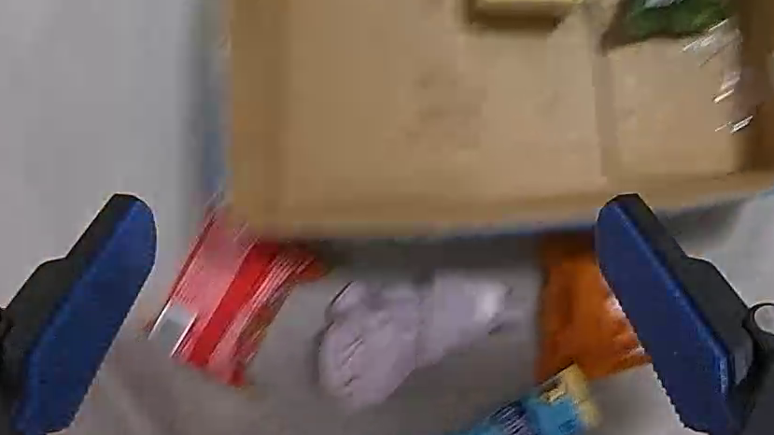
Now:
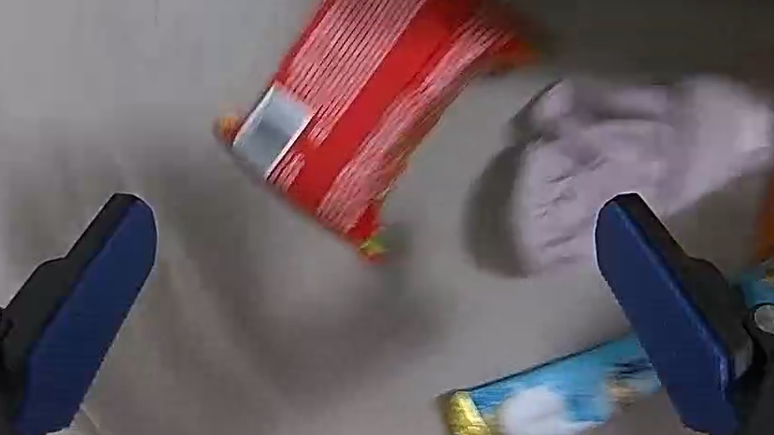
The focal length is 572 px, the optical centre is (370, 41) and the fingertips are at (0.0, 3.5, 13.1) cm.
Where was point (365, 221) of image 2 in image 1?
[235, 377]
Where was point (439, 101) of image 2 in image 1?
[270, 304]
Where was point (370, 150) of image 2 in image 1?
[229, 336]
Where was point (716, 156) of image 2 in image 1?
[453, 328]
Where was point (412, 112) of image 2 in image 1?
[249, 314]
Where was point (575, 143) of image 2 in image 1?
[357, 326]
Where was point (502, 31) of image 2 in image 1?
[301, 260]
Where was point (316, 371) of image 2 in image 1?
out of view
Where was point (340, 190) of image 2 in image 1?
[216, 359]
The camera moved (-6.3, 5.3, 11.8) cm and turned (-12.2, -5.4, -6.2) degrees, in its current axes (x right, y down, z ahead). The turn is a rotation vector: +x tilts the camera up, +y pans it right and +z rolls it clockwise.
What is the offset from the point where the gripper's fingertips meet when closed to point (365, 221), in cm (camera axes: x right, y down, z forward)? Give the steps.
Match in image 1: (235, 377)
Lens distortion: too large to triangulate
Estimated depth ≈ 20.5 cm
Right of the camera ≈ -0.2 cm
Down from the camera ≈ 6.7 cm
Offset = (right, down, depth) − fingertips = (-0.2, 6.7, 20.5) − (0.0, 3.5, 13.1) = (-0.2, 3.2, 7.4) cm
Would the fingertips close on that exact spot? no
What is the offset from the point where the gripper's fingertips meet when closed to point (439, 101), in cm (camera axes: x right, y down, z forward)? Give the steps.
Match in image 1: (270, 304)
Lens distortion: too large to triangulate
Estimated depth ≈ 20.5 cm
Right of the camera = (x − centre x) × depth / focal length = (439 − 370) × 20.5 / 572 = 2.5 cm
Down from the camera = (y − centre y) × depth / focal length = (101 − 41) × 20.5 / 572 = 2.2 cm
Offset = (right, down, depth) − fingertips = (2.5, 2.2, 20.5) − (0.0, 3.5, 13.1) = (2.5, -1.3, 7.4) cm
Would the fingertips close on that exact spot? no
